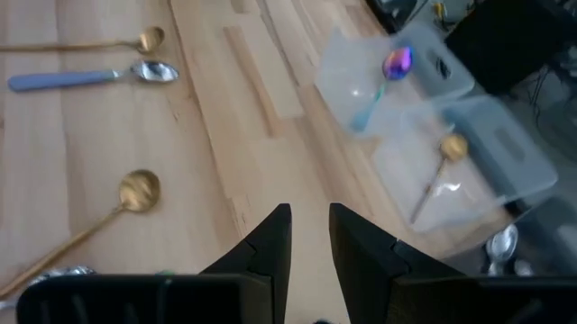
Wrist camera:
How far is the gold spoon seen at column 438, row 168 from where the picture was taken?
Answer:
42.2 centimeters.
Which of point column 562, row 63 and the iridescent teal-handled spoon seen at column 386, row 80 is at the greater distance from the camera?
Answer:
Point column 562, row 63.
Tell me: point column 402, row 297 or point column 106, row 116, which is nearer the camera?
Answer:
Point column 402, row 297.
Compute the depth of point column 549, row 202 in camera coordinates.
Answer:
35.1 centimeters.
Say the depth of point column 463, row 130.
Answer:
45.7 centimeters.
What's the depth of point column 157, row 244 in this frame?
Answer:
26.4 centimeters.
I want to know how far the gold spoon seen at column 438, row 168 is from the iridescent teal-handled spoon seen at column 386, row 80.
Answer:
16.5 centimeters.
